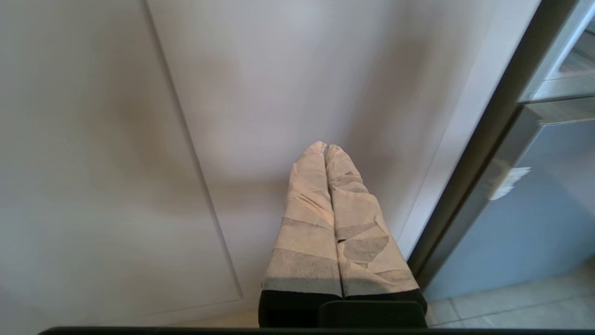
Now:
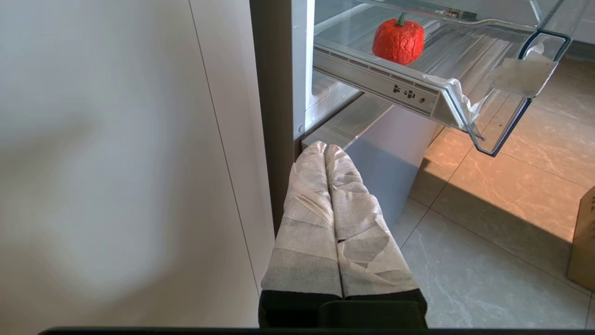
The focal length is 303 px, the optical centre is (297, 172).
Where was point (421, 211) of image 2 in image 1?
hidden
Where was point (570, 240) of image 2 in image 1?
out of view
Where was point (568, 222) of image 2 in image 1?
out of view
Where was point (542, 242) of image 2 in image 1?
out of view
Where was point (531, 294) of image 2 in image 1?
out of view
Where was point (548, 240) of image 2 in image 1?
out of view
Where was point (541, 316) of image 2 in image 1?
out of view
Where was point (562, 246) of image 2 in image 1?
out of view
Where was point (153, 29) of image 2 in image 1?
out of view
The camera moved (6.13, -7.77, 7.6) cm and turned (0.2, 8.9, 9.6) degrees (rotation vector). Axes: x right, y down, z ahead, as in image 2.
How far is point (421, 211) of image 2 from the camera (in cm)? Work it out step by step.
Match in image 1: hidden, so can't triangulate
Estimated depth ≈ 132.0 cm
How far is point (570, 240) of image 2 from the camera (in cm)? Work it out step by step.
Match in image 1: out of view, so can't triangulate
Estimated depth ≈ 120.7 cm
